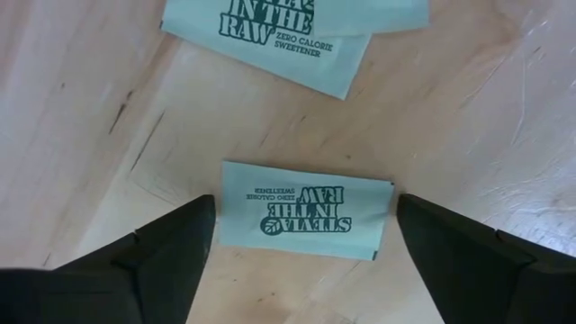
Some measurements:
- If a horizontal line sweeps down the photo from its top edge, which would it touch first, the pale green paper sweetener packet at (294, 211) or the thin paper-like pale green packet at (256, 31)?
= the thin paper-like pale green packet
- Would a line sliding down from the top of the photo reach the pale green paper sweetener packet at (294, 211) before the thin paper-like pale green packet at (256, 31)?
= no
